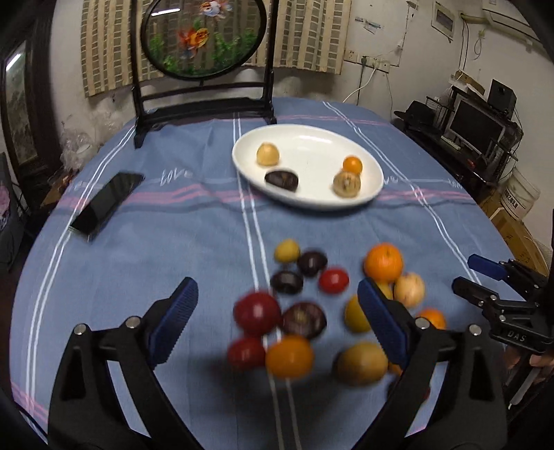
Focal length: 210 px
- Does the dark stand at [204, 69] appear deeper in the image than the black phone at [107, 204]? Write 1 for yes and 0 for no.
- 1
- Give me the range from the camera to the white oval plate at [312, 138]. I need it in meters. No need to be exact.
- 0.42 m
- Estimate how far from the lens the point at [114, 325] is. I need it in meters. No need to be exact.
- 0.15 m
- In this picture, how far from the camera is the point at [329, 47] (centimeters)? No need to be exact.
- 80 cm
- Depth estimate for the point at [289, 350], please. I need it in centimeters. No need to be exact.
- 14 cm
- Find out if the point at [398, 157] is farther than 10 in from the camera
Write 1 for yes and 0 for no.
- 1
